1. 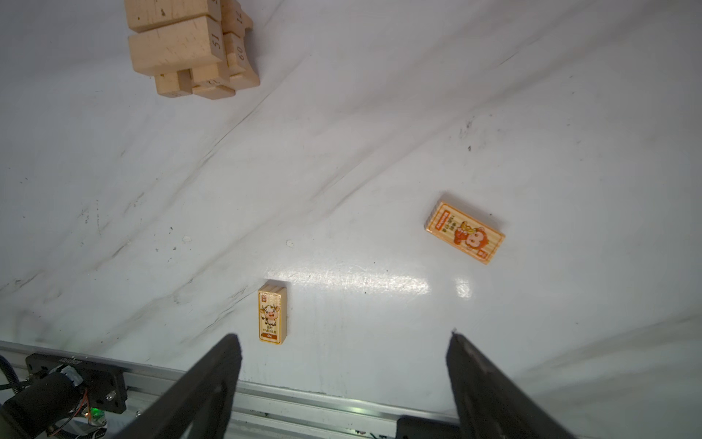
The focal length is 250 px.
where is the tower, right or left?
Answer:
left
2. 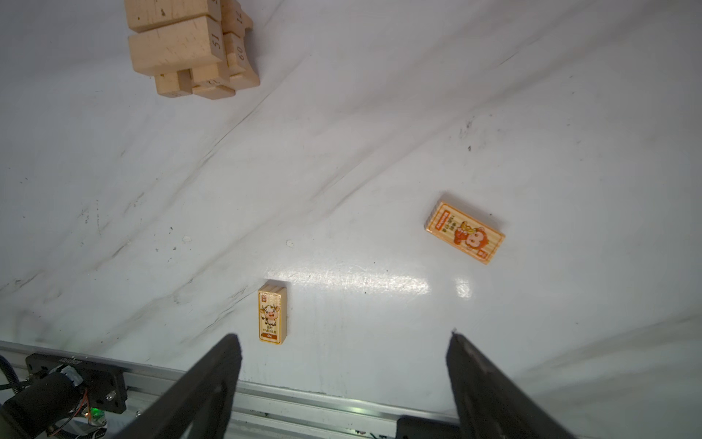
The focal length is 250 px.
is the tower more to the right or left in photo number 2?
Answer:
left
